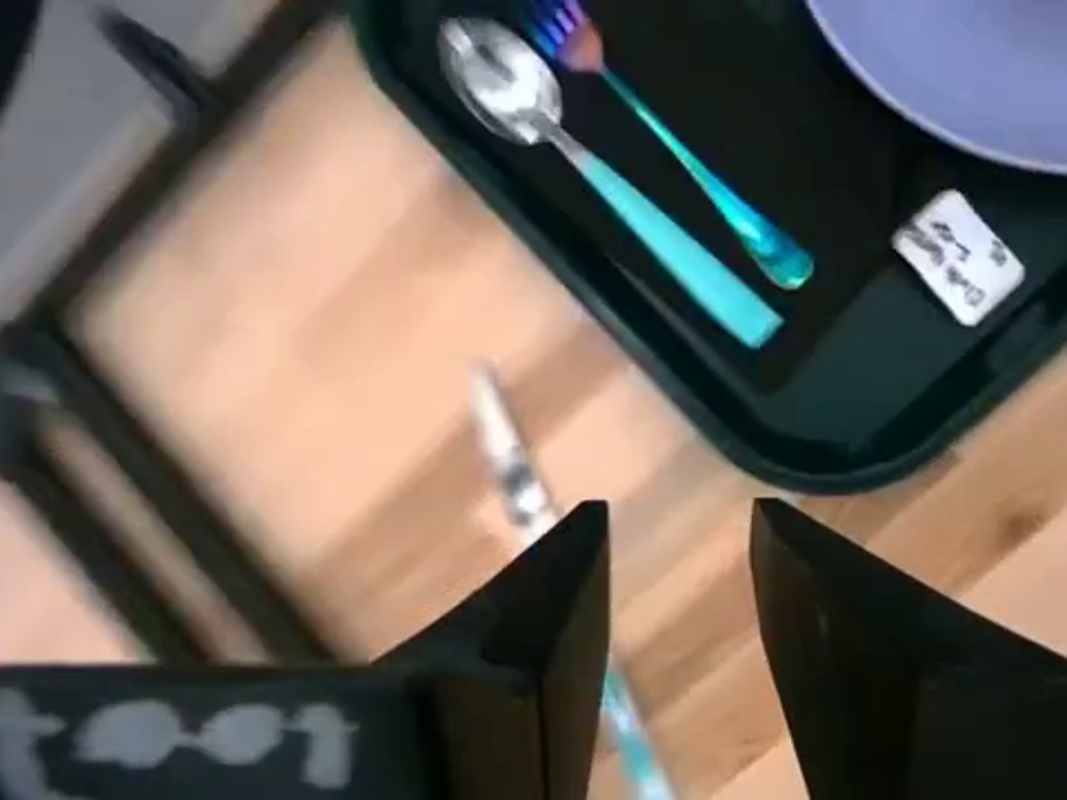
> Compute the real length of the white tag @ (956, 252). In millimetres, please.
Approximately 54 mm.
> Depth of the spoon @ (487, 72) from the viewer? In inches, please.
About 13.2 in.
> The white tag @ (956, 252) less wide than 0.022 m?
no
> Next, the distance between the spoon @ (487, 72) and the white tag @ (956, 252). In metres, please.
Roughly 0.229 m in a straight line.
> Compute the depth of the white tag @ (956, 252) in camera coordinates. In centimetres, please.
Depth: 31.4 cm.
